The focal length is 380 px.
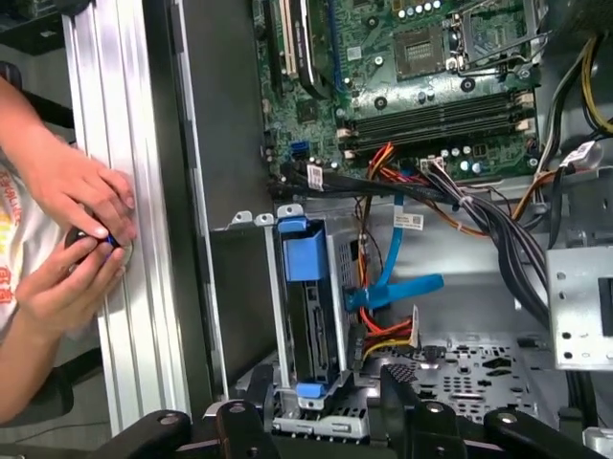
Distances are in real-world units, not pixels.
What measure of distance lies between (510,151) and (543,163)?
0.093ft

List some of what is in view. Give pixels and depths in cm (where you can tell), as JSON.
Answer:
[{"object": "blue cable", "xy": [396, 290]}, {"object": "disk", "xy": [311, 326], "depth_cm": 24.3}, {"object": "table", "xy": [125, 143], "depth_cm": 48.3}]

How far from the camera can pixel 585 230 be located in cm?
22.7

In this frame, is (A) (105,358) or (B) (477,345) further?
(A) (105,358)

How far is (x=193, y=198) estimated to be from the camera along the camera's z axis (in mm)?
248

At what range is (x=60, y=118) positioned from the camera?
0.813 metres

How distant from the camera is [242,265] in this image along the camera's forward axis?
1.088 ft

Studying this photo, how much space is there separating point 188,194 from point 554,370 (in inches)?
11.43

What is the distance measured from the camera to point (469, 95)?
32.3cm

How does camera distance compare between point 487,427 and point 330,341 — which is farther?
point 330,341

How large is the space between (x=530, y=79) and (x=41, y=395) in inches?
32.24

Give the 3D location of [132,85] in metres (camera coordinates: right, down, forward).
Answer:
(-0.216, -0.187, 0.474)

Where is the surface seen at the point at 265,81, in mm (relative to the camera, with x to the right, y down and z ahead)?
(-39, -156, 389)

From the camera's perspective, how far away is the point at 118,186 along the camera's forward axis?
47.1 centimetres

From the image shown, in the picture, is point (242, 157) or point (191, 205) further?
point (242, 157)

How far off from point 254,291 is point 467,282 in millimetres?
196

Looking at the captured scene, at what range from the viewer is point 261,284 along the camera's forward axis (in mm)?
360

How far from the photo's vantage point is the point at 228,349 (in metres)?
0.277
